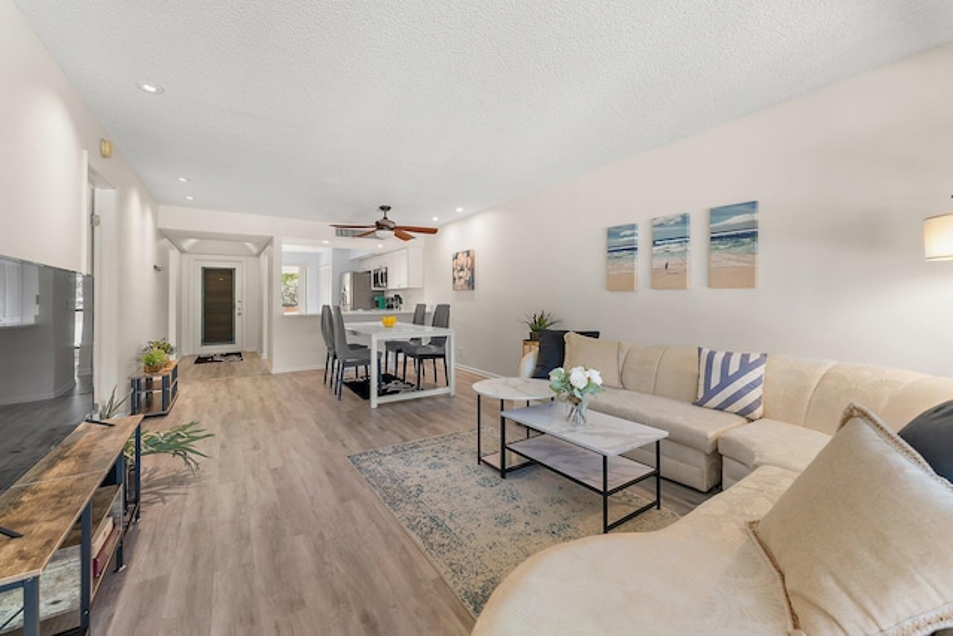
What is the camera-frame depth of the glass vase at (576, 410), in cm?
233.0
